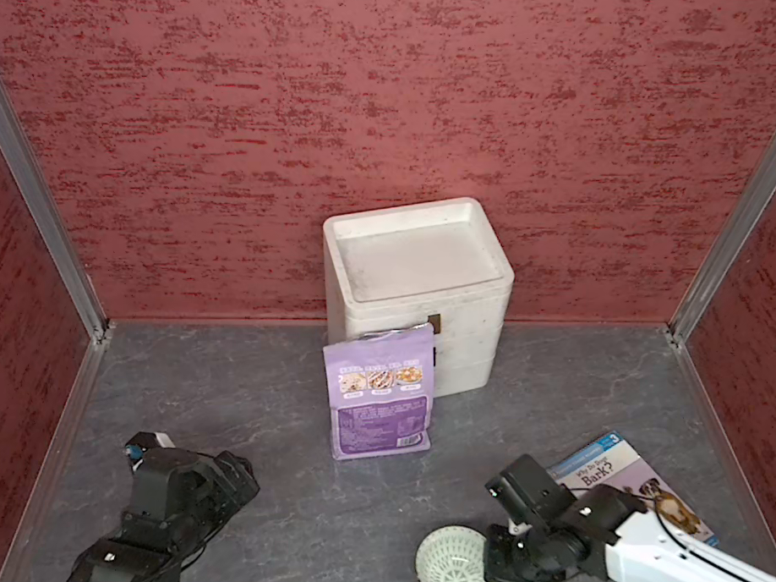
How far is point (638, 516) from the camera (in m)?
0.57
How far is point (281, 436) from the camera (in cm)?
106.4
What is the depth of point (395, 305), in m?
0.92
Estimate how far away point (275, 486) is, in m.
1.01
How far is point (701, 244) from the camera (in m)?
1.12
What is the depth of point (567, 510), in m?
0.61
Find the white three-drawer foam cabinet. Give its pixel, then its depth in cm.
(449, 267), 98.9 cm
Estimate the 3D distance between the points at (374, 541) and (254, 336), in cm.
49.2
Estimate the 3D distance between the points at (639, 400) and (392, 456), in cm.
47.3
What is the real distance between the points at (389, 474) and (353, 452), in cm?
7.0
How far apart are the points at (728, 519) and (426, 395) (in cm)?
52.3
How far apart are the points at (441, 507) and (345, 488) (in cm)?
15.8
